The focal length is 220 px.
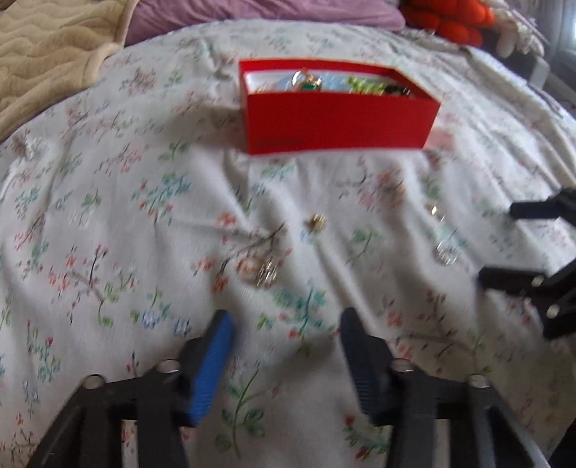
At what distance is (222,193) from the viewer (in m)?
0.177

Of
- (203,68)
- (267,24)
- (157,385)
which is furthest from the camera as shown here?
(267,24)

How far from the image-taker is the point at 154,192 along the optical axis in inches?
6.94

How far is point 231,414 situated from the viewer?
10.0 cm

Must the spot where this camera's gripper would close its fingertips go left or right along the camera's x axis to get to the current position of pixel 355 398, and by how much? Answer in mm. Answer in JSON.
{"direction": "right", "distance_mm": 32}

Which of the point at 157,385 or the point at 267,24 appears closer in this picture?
the point at 157,385

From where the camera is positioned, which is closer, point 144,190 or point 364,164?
point 144,190

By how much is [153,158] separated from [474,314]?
0.878ft

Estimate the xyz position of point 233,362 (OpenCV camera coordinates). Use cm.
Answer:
(-2.6, 5.8, 11.5)

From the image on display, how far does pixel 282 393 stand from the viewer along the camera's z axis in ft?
0.353

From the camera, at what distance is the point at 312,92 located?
0.175 m

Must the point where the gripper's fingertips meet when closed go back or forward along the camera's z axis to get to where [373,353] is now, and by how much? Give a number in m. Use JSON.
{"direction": "back", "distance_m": 0.047}

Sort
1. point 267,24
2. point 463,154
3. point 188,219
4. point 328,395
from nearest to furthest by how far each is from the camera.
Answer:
point 328,395, point 188,219, point 463,154, point 267,24

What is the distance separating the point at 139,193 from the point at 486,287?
261 mm

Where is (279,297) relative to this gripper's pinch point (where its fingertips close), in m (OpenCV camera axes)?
(-0.005, -0.005, 0.008)

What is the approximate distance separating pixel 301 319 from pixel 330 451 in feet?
0.230

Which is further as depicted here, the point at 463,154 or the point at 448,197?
the point at 463,154

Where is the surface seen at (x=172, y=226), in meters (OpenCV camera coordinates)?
(-0.075, -0.010, 0.159)

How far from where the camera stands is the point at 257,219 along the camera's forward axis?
0.549ft

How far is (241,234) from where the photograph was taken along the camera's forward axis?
0.160 metres

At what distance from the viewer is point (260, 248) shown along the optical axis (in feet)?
0.511

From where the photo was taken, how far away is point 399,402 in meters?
0.061

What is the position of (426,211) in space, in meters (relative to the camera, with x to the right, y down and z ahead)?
(0.108, -0.024, 0.186)

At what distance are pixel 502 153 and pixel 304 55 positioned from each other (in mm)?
335

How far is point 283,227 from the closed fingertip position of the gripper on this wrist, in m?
0.056

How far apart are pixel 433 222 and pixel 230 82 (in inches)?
11.23

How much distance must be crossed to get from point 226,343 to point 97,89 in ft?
1.400
